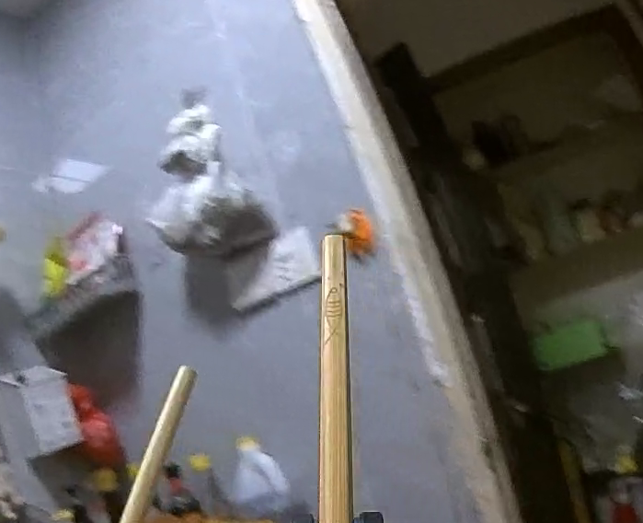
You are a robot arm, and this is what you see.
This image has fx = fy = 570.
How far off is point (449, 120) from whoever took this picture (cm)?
217.8 centimeters
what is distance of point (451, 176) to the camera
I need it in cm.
164.3 centimeters
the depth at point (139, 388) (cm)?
106.3 centimeters
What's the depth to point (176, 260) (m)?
1.041 meters
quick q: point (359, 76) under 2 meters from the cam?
yes
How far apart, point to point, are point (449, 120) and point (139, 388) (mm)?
1629 millimeters
